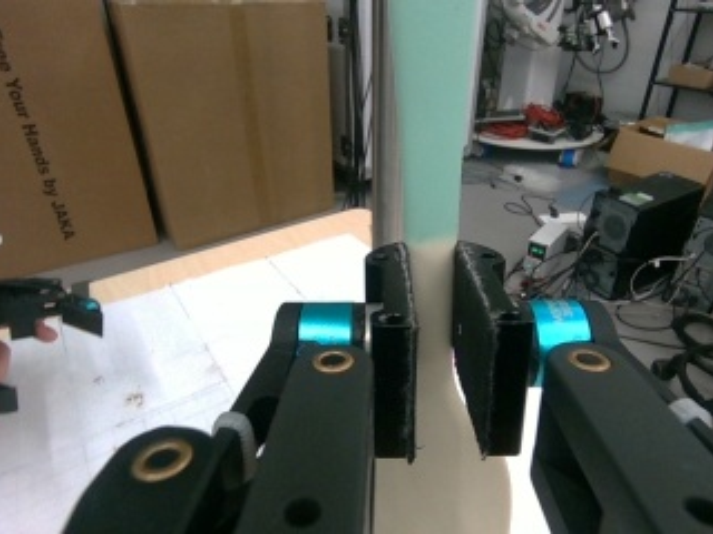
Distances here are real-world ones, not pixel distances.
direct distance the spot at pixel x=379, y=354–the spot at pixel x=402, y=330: 0.5 cm.
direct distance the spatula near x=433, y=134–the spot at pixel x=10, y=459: 47.8 cm.
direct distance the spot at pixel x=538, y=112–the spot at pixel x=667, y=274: 156.3 cm.
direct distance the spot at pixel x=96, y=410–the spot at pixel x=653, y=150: 263.0 cm.
